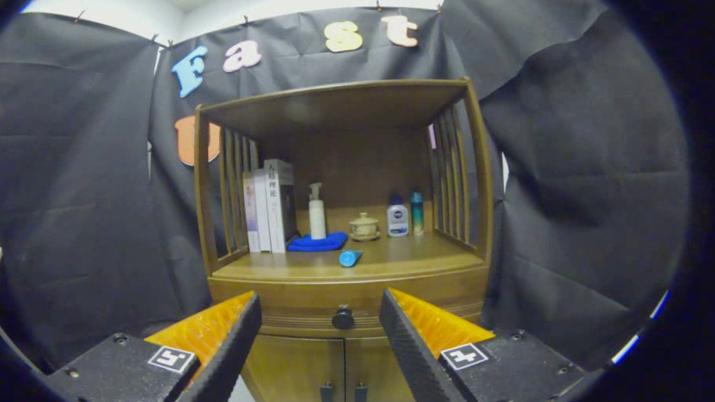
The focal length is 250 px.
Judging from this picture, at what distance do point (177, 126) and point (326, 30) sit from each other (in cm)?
100.6

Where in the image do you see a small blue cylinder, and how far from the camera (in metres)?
[350,257], 0.500 metres

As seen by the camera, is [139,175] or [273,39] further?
[273,39]

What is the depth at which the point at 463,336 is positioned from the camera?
87 mm

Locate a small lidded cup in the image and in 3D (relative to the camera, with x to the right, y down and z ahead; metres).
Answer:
[363,227], at (0.017, 0.084, 0.686)

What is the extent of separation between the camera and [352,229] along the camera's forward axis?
71.4 centimetres

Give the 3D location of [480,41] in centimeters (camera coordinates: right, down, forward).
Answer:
(63.5, -85.2, 84.0)

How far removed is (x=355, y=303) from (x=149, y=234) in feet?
3.791

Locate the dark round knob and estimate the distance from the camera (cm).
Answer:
(343, 317), 39.1 cm

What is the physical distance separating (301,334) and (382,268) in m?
0.216

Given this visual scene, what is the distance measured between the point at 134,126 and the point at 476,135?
143.9 centimetres

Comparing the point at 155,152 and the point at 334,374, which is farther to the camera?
the point at 155,152

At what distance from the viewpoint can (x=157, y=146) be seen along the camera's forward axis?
37.76 inches

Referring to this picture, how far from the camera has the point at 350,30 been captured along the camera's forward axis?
1.077 metres

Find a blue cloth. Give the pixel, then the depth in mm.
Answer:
(317, 243), 633 mm

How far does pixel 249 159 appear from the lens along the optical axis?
66.2 cm

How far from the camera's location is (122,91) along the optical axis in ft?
2.353

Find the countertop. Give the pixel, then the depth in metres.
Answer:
(407,257), 0.522 metres

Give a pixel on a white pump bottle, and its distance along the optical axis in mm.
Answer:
(317, 212), 725 mm

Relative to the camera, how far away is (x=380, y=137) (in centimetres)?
76.0

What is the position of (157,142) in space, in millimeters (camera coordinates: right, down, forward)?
(-1014, -345, 958)

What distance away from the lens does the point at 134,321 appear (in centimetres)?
71.3

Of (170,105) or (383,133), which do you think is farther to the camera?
(170,105)
